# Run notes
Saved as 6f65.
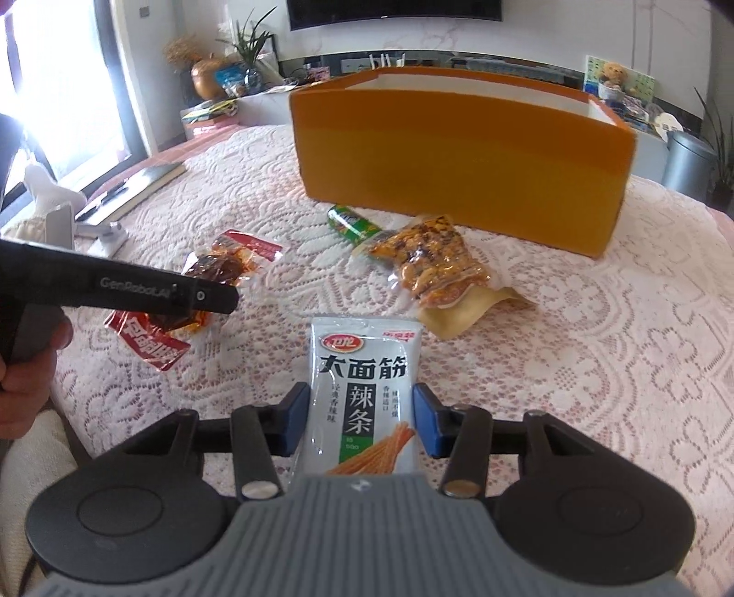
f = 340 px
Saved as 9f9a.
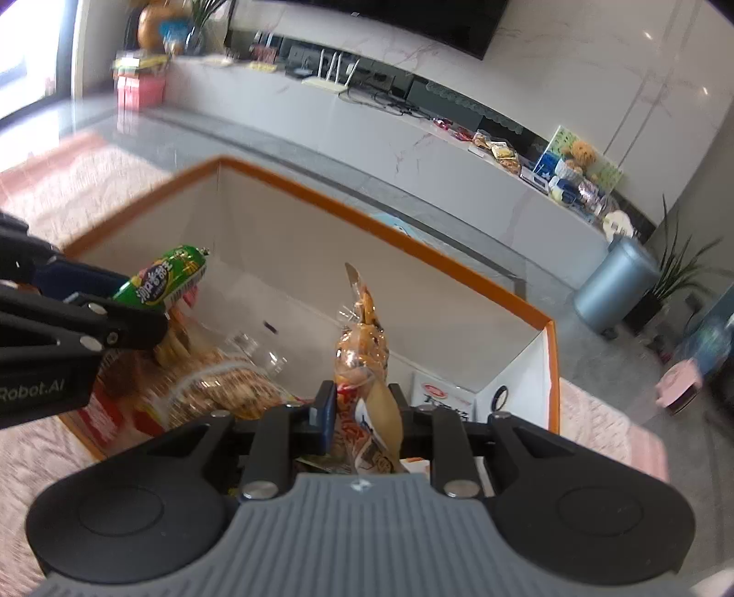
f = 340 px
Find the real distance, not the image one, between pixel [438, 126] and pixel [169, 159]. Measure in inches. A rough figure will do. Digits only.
46
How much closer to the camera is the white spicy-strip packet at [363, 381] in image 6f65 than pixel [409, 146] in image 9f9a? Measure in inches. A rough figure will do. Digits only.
47
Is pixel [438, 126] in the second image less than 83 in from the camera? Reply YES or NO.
YES
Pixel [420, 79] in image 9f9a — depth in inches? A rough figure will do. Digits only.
53
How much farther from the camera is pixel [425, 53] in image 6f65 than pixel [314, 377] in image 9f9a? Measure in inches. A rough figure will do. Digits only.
46
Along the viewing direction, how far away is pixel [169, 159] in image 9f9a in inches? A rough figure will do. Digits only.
46
